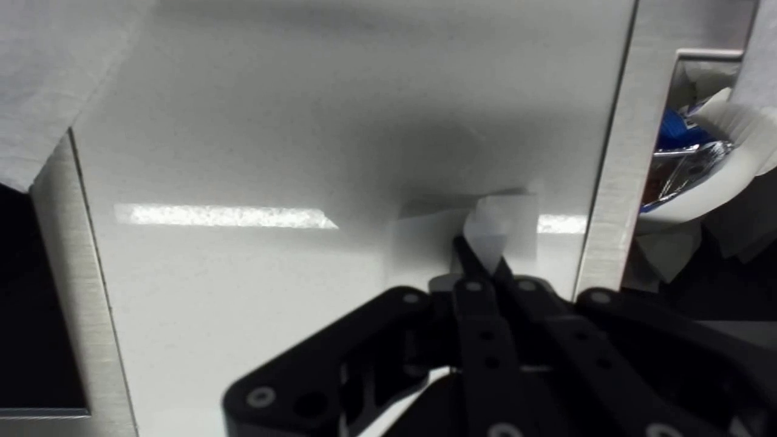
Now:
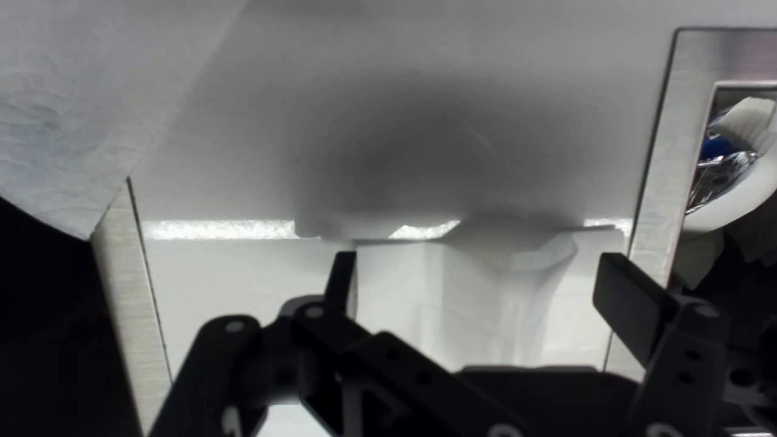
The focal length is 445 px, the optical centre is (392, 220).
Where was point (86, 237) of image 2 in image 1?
[25, 189]
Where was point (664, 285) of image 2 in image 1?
[622, 261]
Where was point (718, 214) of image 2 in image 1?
[693, 204]
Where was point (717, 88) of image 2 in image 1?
[680, 57]
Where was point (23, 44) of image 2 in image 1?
out of view
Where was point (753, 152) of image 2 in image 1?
[729, 142]
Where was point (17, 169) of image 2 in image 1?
out of view
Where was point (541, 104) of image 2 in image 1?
[499, 66]
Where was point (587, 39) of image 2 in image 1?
out of view
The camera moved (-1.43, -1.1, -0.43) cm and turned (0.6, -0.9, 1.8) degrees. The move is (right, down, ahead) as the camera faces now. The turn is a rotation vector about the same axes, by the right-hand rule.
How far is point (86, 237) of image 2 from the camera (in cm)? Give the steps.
Same point in image 1: (25, 189)
Lens distortion: small
Corrected for the turn = (25, 189) rotated by (-0.6, 0.9, -1.8) degrees = (36, 205)
Parallax in x = 36 - 86 = -50 px
Pixels from centre = 36 - 392 = -356 px
Depth = (focal length · move right - pixels from centre · move ahead) / parallax = (445 · (-1.43) - (-356) · (-0.43)) / (-50) = (-636.35 - 153.08) / (-50) = -789.43 / (-50) = 15.8 cm
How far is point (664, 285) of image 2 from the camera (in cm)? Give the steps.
Same point in image 1: (622, 261)
Lens distortion: small
Corrected for the turn = (622, 261) rotated by (-0.6, 0.9, -1.8) degrees = (632, 259)
Parallax in x = 632 - 664 = -32 px
Pixels from centre = 632 - 392 = 240 px
Depth = (focal length · move right - pixels from centre · move ahead) / parallax = (445 · (-1.43) - 240 · (-0.43)) / (-32) = (-636.35 - (-103.2)) / (-32) = -533.15 / (-32) = 16.7 cm
